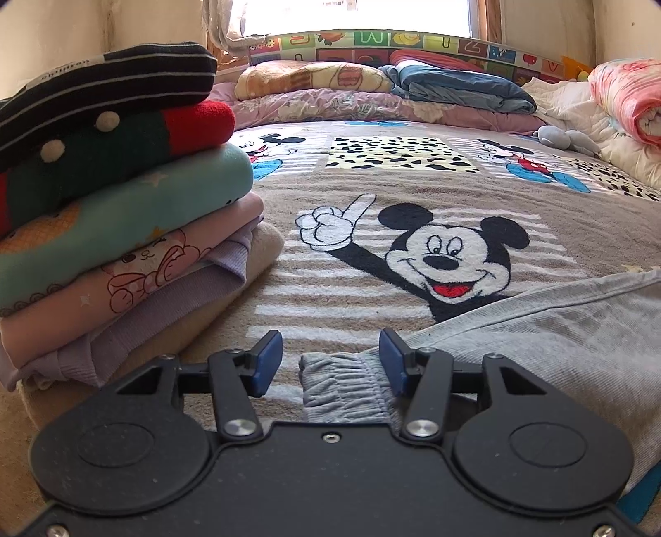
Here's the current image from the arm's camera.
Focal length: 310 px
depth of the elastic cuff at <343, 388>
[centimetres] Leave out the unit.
13.3

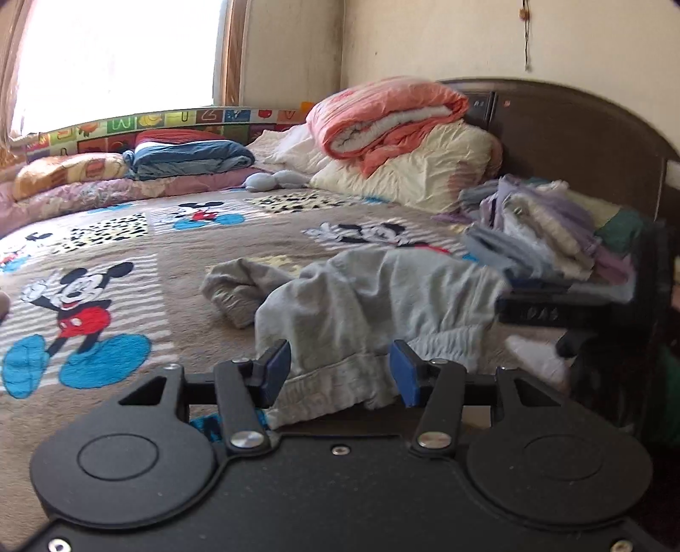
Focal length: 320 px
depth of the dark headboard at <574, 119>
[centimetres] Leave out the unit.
80.1

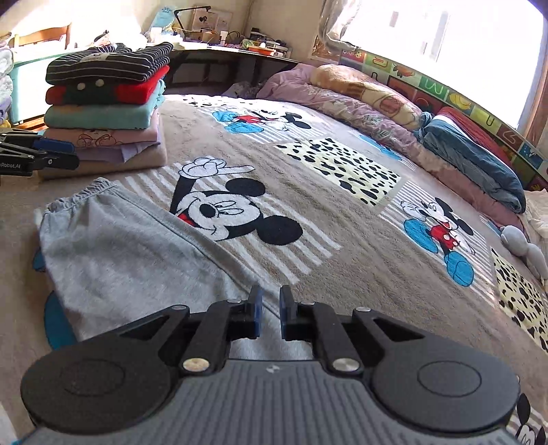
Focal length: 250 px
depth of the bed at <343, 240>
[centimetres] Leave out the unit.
35.3

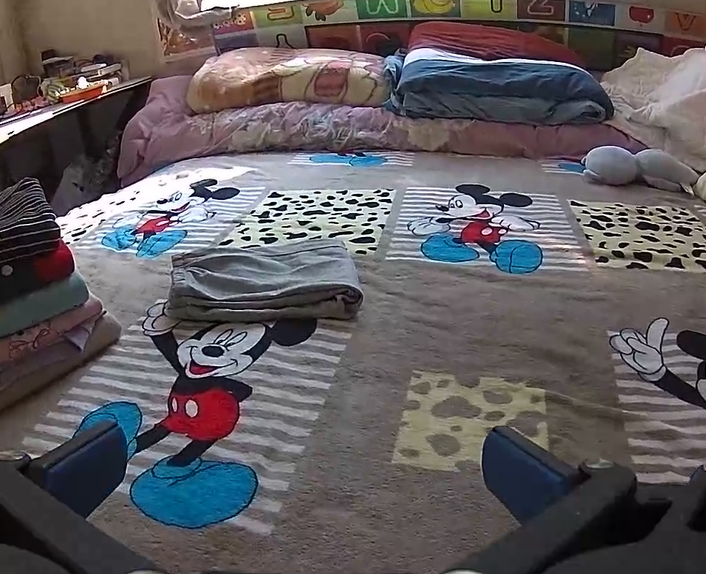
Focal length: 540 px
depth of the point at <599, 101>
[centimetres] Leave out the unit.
121.9

